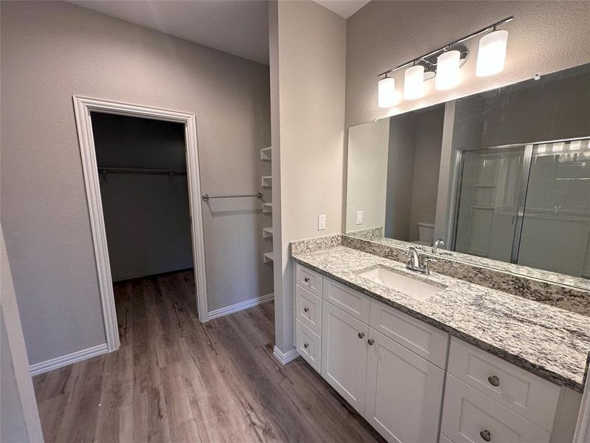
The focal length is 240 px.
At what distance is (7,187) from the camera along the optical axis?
158 centimetres

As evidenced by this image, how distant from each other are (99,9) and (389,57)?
2.06 meters

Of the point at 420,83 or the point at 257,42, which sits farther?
the point at 257,42

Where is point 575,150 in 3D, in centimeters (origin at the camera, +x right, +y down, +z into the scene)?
(117, -29, 101)

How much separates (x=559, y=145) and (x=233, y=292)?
8.71ft

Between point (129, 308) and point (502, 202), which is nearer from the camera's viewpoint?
point (502, 202)

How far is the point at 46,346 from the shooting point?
5.97 feet

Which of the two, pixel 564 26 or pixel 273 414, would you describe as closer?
pixel 564 26

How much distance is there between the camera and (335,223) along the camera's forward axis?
6.66 ft

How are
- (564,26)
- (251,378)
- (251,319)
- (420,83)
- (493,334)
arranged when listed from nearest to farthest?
(493,334), (564,26), (420,83), (251,378), (251,319)

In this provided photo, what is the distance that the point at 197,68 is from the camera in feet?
7.08

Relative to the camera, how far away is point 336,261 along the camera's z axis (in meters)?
1.64

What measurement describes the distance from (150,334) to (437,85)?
2.94 m

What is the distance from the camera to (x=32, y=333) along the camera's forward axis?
1757 mm

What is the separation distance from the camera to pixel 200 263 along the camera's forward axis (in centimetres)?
237

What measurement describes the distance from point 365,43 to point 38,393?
10.9ft

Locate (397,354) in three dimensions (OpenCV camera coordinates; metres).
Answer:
(0.47, 0.61, 1.12)

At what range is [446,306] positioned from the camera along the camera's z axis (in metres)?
1.04

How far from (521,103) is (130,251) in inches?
166

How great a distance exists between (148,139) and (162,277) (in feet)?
6.56

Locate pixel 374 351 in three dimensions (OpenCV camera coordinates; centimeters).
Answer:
(40, 66, 123)

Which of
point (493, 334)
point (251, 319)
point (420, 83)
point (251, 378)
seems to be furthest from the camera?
point (251, 319)

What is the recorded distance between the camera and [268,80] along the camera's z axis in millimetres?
2598
